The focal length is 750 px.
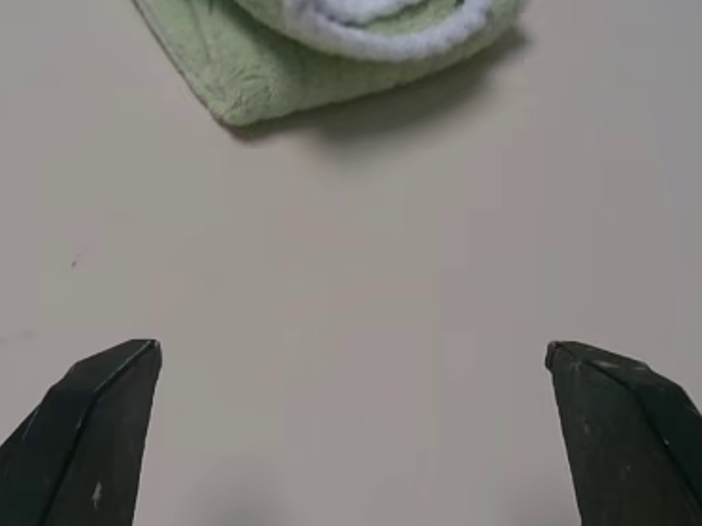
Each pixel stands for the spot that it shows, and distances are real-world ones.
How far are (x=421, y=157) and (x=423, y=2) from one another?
1.84 inches

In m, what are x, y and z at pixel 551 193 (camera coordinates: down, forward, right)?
(-0.022, 0.246, 0.064)

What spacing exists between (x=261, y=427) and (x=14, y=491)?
104 millimetres

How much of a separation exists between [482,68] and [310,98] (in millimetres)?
74

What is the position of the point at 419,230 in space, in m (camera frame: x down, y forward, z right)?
(-0.009, 0.226, 0.020)

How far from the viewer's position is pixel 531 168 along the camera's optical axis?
251 millimetres

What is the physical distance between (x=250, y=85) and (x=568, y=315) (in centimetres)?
11.5

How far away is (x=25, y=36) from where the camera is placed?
0.236m

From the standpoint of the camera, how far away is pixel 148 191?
21.2 centimetres

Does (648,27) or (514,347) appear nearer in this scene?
(514,347)

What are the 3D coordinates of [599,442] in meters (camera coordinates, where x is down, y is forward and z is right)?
(0.026, 0.108, 0.035)

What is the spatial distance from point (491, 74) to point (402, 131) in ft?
0.159

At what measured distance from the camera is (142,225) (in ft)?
0.671

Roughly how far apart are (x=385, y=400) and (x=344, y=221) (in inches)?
2.24

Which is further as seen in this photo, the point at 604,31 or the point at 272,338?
the point at 604,31

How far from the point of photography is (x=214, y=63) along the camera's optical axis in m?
0.229

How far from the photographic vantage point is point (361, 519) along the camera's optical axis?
0.564ft

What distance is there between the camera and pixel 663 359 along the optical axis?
0.218m

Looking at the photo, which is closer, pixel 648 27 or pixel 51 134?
pixel 51 134

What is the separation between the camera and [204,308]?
195mm

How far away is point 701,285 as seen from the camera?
0.780 feet
